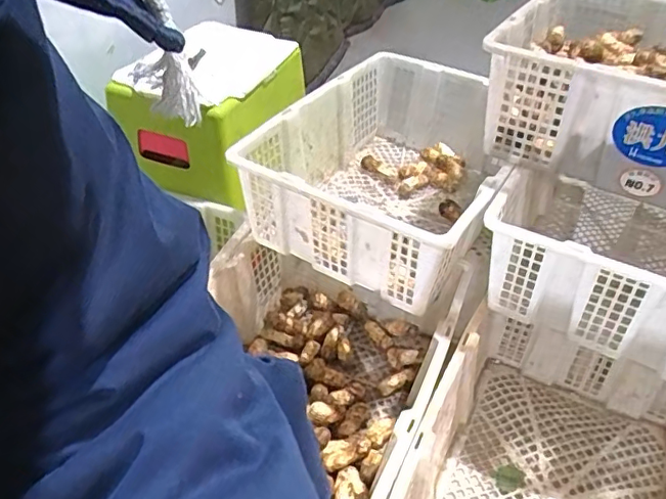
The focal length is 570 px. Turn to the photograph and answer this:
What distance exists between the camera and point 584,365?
87.8 centimetres

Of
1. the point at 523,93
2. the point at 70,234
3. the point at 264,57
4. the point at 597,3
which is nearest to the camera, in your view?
the point at 70,234

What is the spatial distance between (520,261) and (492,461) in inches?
11.82

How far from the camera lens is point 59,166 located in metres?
0.208

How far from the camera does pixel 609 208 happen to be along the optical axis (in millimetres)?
993

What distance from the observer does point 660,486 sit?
0.783 m

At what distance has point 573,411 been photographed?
0.880m

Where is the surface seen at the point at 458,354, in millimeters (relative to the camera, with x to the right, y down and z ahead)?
(171, 142, 775)

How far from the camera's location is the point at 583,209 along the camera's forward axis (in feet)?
3.321

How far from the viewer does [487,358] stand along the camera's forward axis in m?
0.958

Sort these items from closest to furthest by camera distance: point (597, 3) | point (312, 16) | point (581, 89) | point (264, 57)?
1. point (581, 89)
2. point (597, 3)
3. point (264, 57)
4. point (312, 16)

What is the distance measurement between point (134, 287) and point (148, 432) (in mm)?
61

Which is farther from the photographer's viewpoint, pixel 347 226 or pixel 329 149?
pixel 329 149

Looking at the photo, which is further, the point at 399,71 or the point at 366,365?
the point at 399,71

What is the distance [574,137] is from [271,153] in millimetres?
447

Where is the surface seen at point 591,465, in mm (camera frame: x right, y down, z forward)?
(362, 303, 797)

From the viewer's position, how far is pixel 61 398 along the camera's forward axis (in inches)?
9.89

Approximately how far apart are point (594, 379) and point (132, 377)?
809mm

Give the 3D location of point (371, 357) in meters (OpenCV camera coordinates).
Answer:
(0.065, 0.181, 0.960)

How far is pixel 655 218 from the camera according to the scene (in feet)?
3.257

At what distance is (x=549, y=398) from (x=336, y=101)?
0.622m

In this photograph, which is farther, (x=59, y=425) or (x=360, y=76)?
(x=360, y=76)

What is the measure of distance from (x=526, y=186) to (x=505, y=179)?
7.2 cm
